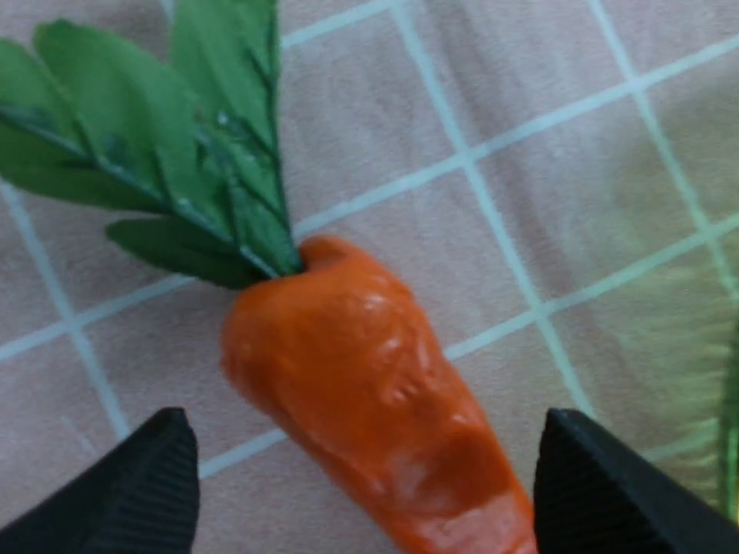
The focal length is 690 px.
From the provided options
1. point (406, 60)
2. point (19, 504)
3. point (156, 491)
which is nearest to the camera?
point (156, 491)

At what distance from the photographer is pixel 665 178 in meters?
0.174

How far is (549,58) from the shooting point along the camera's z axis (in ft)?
0.557

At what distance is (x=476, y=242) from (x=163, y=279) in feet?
0.233

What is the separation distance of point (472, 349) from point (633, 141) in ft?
0.215

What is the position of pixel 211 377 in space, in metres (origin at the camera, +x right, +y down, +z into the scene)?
(-0.034, 0.022, 0.149)

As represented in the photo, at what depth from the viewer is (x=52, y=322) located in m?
0.144

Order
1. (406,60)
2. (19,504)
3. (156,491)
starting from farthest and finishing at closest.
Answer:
(406,60) → (19,504) → (156,491)

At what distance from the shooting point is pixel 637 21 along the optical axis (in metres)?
0.176

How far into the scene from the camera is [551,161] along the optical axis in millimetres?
168

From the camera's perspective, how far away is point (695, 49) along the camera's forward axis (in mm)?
179

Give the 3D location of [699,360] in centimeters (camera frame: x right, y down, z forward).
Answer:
(8.0, 2.0, 17.0)

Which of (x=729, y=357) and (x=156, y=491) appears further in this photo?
(x=729, y=357)

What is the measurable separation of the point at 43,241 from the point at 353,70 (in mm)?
78

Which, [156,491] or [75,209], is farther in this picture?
[75,209]

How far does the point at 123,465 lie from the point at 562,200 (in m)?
0.117

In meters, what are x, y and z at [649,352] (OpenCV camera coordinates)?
(0.067, 0.018, 0.169)

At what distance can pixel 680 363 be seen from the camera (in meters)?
0.169

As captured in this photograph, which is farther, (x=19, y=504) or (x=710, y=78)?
(x=710, y=78)

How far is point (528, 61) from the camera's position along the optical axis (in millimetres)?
168

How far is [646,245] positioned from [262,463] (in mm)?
105

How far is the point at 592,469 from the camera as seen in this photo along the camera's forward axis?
0.315ft

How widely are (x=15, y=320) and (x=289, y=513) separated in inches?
2.77
